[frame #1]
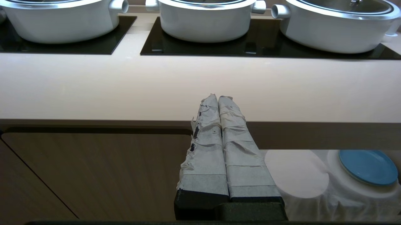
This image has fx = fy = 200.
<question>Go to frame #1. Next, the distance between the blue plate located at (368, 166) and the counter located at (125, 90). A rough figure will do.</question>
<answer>~938 millimeters</answer>
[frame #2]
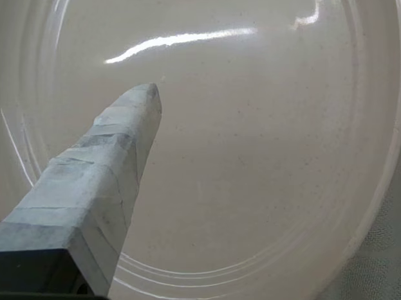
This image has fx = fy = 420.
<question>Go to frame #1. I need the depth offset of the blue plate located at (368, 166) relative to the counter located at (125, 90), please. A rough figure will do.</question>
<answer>About 347 millimeters further away.</answer>
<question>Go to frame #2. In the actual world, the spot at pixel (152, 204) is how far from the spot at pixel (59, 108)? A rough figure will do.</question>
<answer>approx 59 millimeters</answer>
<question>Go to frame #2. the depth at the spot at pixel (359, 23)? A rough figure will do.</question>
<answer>Roughly 125 millimeters from the viewpoint.</answer>
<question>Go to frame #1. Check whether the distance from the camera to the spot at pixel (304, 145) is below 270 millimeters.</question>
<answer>no</answer>
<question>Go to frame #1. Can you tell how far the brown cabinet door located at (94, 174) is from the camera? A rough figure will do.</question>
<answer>Somewhere near 507 millimeters.</answer>
